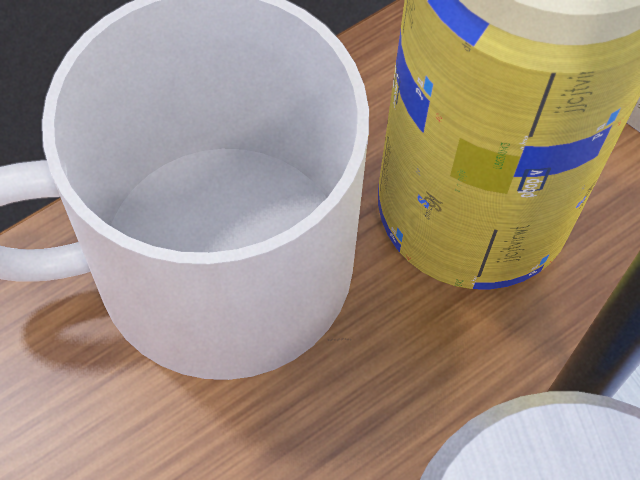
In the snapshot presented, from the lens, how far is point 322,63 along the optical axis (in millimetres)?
318

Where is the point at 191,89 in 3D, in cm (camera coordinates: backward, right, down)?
(-35.4, -4.0, -4.7)

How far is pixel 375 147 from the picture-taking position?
0.40m

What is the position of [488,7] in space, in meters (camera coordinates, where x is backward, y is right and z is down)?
(-0.247, 0.037, -0.051)

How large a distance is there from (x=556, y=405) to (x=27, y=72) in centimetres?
61.8

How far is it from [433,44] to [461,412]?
134 mm

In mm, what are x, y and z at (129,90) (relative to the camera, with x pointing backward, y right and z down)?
(-338, -57, -45)

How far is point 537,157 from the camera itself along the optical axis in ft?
0.95

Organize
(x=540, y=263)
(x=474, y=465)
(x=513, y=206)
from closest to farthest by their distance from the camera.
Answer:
(x=474, y=465), (x=513, y=206), (x=540, y=263)

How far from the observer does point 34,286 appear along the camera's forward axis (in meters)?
0.37

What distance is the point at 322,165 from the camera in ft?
1.21

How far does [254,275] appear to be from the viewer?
28.9 centimetres

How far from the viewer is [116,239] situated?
0.28m

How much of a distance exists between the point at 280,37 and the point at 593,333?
0.12 meters

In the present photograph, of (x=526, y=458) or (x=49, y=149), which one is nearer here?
(x=526, y=458)

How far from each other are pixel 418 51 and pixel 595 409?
9.8cm

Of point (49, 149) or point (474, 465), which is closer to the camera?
point (474, 465)

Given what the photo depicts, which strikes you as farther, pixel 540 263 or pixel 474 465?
pixel 540 263

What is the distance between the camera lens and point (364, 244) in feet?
1.25

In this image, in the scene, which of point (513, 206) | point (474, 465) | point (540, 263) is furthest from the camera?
point (540, 263)

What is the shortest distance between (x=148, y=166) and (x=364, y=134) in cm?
11.1

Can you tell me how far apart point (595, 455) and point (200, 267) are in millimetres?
104

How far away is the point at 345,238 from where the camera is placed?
31.6 centimetres
